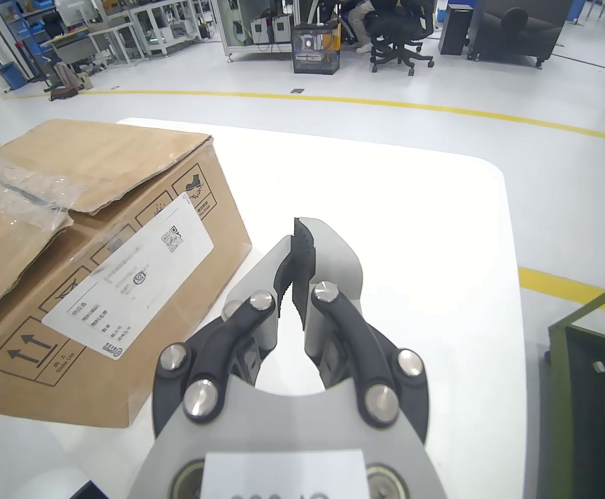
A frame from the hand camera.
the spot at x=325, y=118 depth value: 6.0 ft
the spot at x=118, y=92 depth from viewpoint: 9.1 ft
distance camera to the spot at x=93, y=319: 0.5 ft
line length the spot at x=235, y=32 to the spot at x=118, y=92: 5.6 ft
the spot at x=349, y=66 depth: 8.1 ft
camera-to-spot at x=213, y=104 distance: 7.2 ft
